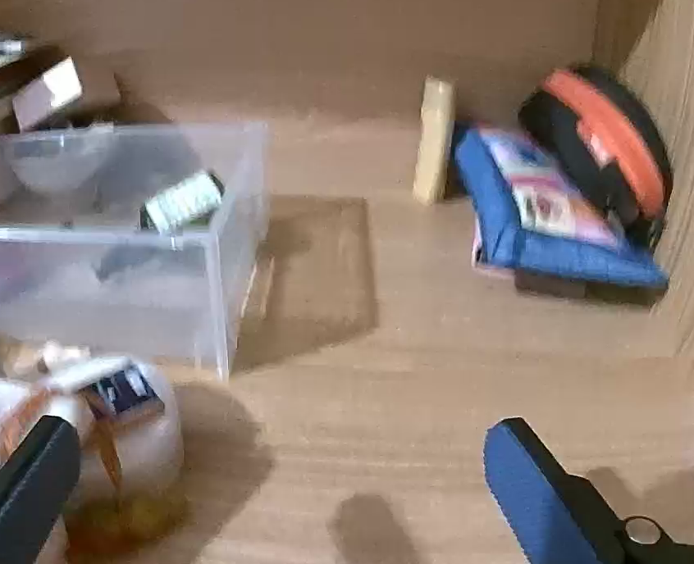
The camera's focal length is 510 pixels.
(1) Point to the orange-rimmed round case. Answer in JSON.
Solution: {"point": [600, 151]}
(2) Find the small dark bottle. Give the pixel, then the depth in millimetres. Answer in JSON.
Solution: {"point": [184, 200], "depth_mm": 283}
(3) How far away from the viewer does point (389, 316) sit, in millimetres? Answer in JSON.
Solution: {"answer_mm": 290}
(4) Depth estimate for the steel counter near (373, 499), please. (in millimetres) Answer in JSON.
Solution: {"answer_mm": null}
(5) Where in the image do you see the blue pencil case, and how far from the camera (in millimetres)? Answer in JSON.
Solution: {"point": [551, 225], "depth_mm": 283}
